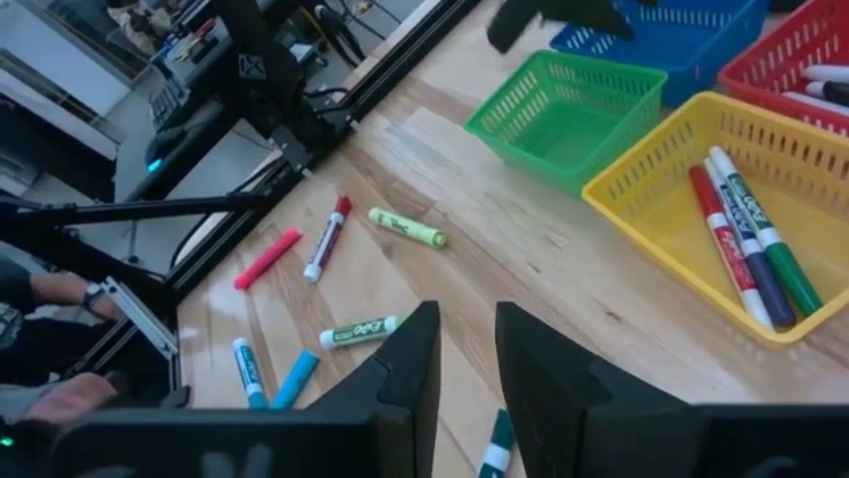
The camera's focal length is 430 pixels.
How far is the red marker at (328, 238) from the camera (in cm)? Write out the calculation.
Physical size ~ 12.3 cm
Edge pixels: (308, 282), (348, 198)
Apparent size = sqrt((348 - 308)**2 + (282 - 198)**2) = 93 px
Distance from the camera = focal length * physical size / apparent size = 430 * 12.3 / 93 = 56.9 cm
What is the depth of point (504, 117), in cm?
44.4
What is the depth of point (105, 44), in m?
4.07
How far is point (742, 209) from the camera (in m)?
0.28
